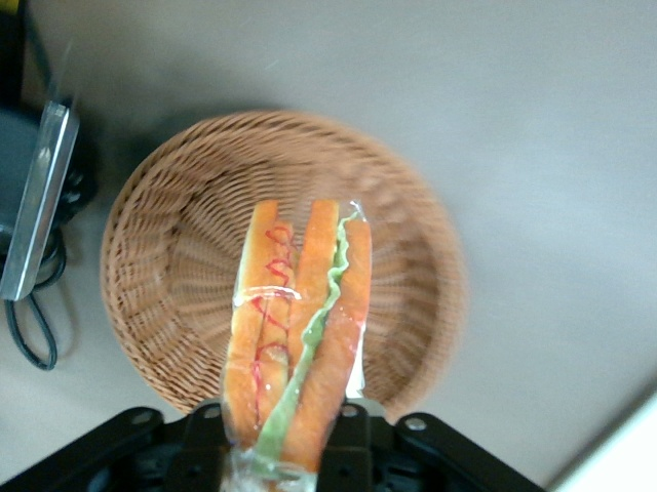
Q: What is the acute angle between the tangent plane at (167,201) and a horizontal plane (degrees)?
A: 60 degrees
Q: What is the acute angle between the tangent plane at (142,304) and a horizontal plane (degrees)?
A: 56 degrees
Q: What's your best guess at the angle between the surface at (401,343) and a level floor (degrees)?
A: 51 degrees
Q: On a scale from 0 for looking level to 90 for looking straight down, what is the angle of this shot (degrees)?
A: 72 degrees
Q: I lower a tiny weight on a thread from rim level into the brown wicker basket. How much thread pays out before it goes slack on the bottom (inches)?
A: 2 inches
